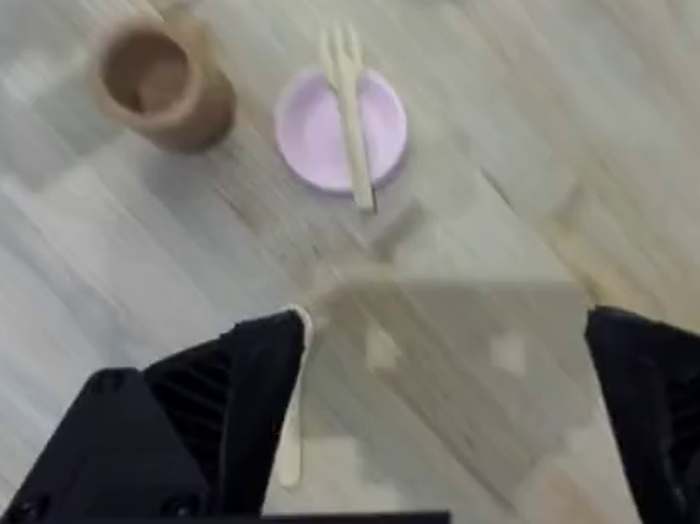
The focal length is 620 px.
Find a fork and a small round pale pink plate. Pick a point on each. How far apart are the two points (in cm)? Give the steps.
Fork: pixel (340, 44), depth: about 38.5 cm
Small round pale pink plate: pixel (310, 141), depth: about 37.9 cm
Gap in the image plane: about 6.4 cm
Depth gap = 38.5 - 37.9 = 0.6 cm
Straight-line distance = sqrt(gap in the image plane^2 + depth gap^2) = sqrt(6.4^2 + 0.6^2) = 6.4 cm
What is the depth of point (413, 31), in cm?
39.3
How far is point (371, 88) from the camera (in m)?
0.38
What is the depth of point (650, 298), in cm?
41.0
